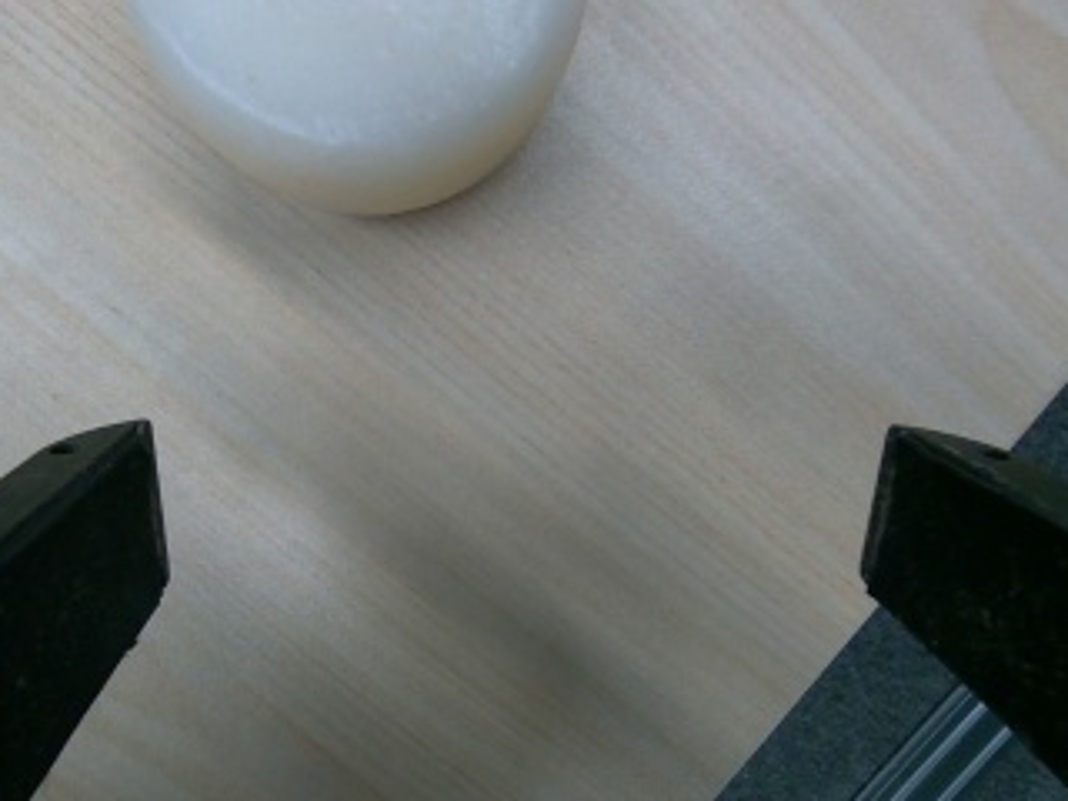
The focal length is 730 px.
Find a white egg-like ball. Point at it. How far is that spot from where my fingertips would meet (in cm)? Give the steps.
Where the fingertips would meet: pixel (506, 442), depth ≈ 11.2 cm
White egg-like ball: pixel (365, 101), depth ≈ 9.3 cm
Ahead = object depth − fingertip depth = 9.3 − 11.2 = -1.9 cm
Right of the fingertips ≈ -2.0 cm
Down from the fingertips ≈ -4.5 cm
Distance = √(ahead² + right² + down²) = √((-1.9)² + (-2.0)² + (-4.5)²) = 5.3 cm
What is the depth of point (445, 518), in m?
0.137
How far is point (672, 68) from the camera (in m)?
0.130
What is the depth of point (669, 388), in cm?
13.5
